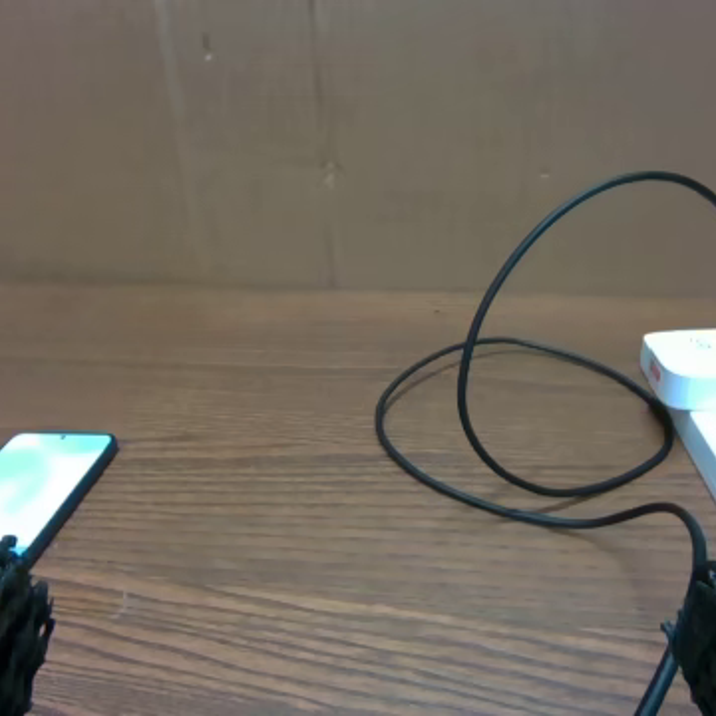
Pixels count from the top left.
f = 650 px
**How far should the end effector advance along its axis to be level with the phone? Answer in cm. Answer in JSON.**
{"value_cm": 22.9}

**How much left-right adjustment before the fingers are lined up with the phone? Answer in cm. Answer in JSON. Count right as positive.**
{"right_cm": -20.7}

